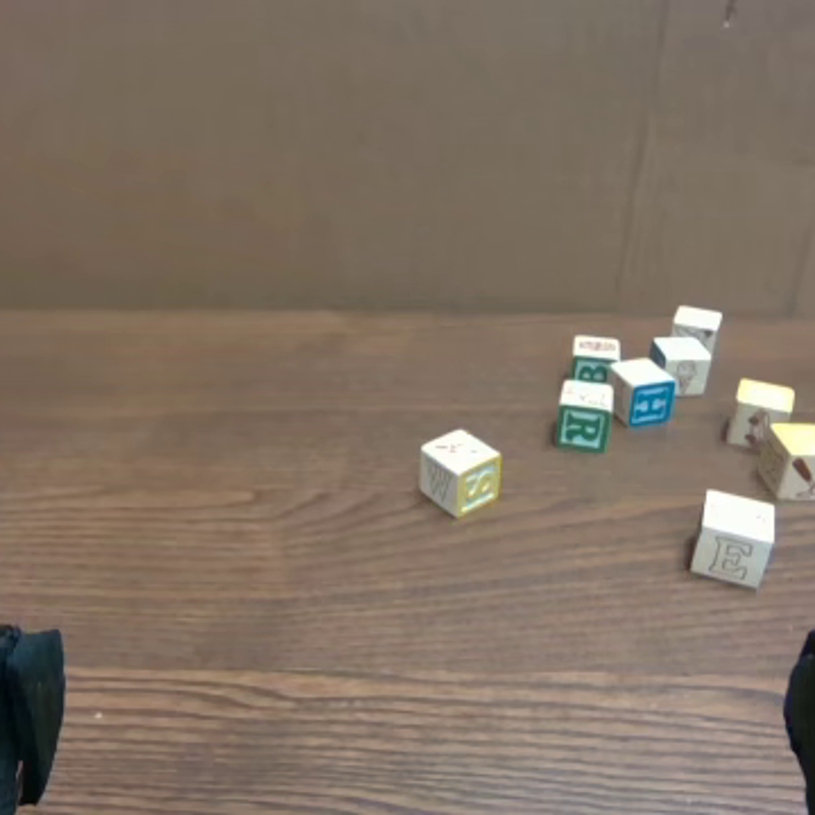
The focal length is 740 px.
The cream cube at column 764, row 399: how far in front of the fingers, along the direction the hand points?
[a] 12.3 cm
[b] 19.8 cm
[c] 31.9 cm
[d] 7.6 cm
c
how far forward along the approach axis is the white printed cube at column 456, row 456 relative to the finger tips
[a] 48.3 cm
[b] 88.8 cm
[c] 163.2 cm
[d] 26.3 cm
d
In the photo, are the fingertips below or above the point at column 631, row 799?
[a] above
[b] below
a
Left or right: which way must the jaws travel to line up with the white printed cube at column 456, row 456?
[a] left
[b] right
b
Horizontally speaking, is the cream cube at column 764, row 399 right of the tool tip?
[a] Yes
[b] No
a
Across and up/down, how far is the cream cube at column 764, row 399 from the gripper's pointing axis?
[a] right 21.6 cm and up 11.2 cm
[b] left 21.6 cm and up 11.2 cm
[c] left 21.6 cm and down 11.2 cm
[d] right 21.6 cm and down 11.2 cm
d
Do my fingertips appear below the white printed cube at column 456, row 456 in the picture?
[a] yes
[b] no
a
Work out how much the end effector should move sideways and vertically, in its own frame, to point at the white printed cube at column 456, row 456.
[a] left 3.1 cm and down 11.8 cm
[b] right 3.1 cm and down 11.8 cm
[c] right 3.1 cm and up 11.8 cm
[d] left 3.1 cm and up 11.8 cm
b
